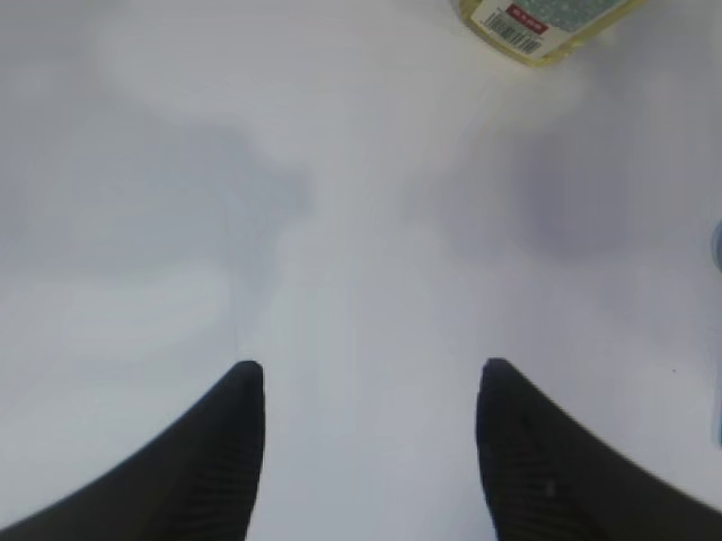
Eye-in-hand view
Camera view: the bottle left or right of the gripper?
Right.

What advance is still needed to bring the fingertips level with the bottle? A rough figure will do.
16 centimetres.

Using the camera on the wrist, should the hand be nudged up or down to point right at the bottle?
Up.

